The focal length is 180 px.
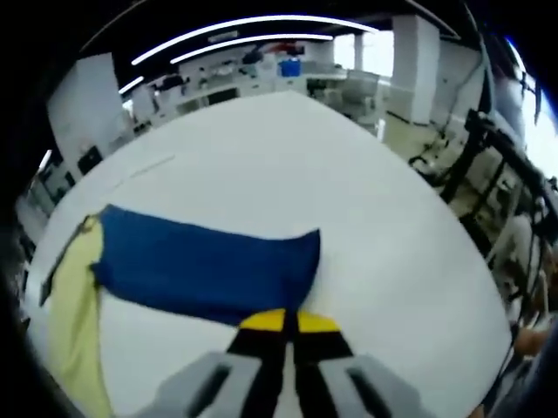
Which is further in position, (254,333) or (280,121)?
(280,121)

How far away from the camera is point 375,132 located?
2.112 meters

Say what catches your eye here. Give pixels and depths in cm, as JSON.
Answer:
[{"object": "blue sleeve", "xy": [205, 270], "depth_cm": 14.5}]

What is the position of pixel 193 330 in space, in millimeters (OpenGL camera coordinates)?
(-75, -86, -116)

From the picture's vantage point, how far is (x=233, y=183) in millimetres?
228

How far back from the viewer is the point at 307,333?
0.079 meters

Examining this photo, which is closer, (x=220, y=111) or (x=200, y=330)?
(x=200, y=330)

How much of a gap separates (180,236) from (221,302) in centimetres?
9.1

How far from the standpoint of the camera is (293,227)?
0.549 feet

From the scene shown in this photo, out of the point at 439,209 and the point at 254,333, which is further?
the point at 439,209

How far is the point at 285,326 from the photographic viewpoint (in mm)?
92

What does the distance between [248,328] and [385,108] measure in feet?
13.344

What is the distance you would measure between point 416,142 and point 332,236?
9.313 ft

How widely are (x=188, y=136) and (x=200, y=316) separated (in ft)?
1.682

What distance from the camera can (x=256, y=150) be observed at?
0.297 m

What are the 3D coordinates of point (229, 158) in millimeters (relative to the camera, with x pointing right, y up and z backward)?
(-98, 115, -291)

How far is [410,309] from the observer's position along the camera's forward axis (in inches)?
4.31

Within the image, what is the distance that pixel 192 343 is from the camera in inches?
4.30
